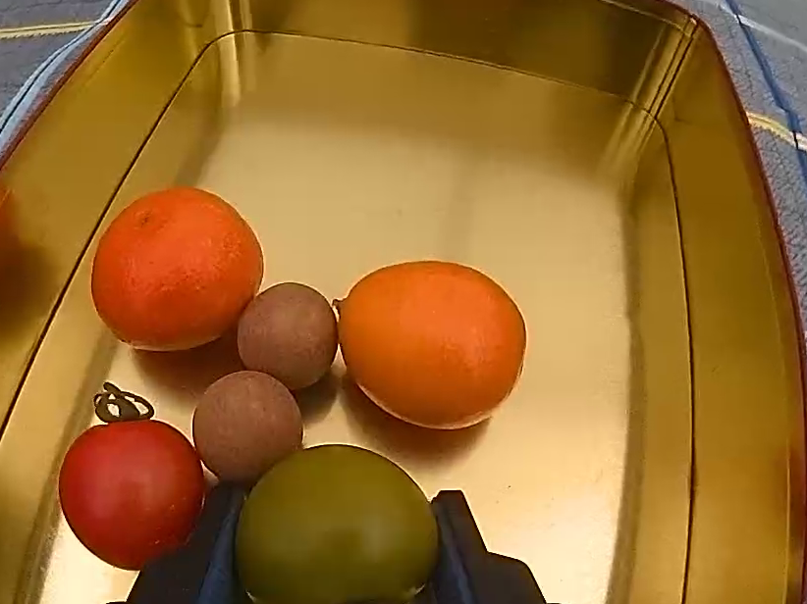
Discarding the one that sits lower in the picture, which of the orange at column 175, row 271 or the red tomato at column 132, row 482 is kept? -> the orange
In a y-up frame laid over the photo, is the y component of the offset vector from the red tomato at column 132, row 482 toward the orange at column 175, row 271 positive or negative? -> positive
